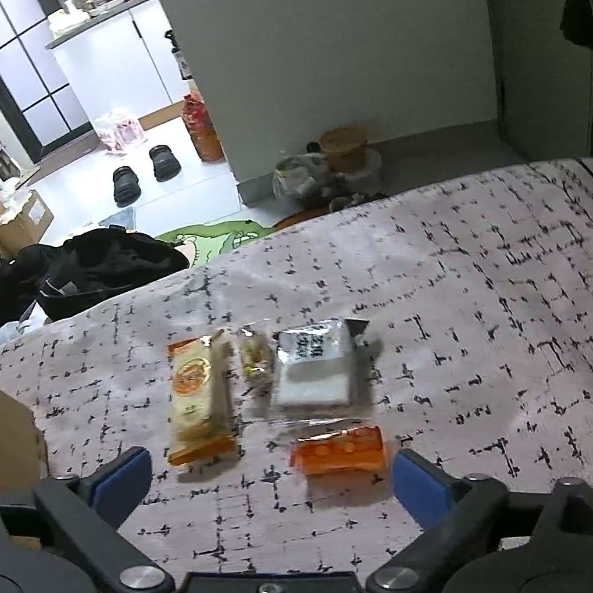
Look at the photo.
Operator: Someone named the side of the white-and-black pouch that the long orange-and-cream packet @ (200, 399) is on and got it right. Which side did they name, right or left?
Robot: Left.
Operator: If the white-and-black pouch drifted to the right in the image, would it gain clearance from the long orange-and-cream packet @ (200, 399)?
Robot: Yes.
